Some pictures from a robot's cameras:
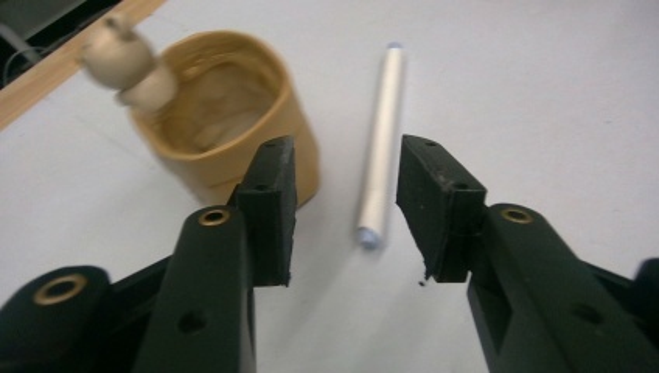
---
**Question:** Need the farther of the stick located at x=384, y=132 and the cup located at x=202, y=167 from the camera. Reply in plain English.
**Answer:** Comparing the stick located at x=384, y=132 with the cup located at x=202, y=167, the object at greater depth is the stick.

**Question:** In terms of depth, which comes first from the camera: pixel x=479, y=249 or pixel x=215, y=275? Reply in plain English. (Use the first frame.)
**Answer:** Between pixel x=479, y=249 and pixel x=215, y=275, the lens is nearest to pixel x=215, y=275.

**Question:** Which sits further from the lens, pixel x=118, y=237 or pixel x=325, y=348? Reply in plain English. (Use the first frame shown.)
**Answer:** Checking pixel x=325, y=348 against pixel x=118, y=237, the farther from the camera turns out to be pixel x=118, y=237.

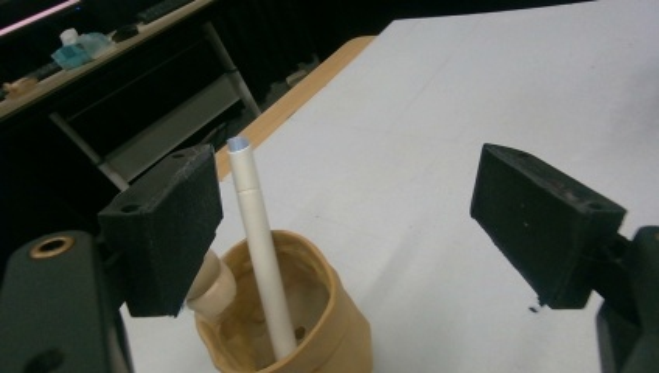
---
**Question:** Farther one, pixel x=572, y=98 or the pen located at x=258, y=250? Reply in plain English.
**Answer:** Of the two, pixel x=572, y=98 and the pen located at x=258, y=250, the farther is pixel x=572, y=98.

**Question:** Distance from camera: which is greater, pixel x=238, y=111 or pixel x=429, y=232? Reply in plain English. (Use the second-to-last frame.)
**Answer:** Ranking pixel x=238, y=111 and pixel x=429, y=232 by depth, the farther comes out as pixel x=238, y=111.

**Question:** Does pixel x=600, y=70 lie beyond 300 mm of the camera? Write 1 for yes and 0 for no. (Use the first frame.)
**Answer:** 0

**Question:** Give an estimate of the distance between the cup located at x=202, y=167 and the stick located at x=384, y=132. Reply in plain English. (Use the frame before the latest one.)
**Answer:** The cup located at x=202, y=167 and the stick located at x=384, y=132 sit about 114 mm from each other.

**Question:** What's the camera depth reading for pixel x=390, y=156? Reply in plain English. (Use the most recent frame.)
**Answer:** Pixel x=390, y=156 lies at roughly 317 mm from the camera.

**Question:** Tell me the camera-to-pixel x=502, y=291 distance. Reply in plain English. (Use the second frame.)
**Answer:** From where the picture was taken, pixel x=502, y=291 is about 194 mm away.

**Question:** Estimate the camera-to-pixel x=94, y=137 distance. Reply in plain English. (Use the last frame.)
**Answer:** The camera sees pixel x=94, y=137 at a depth of 1380 mm.

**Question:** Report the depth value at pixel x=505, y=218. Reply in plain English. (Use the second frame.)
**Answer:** Along the camera's viewing axis, pixel x=505, y=218 is 90 mm out.

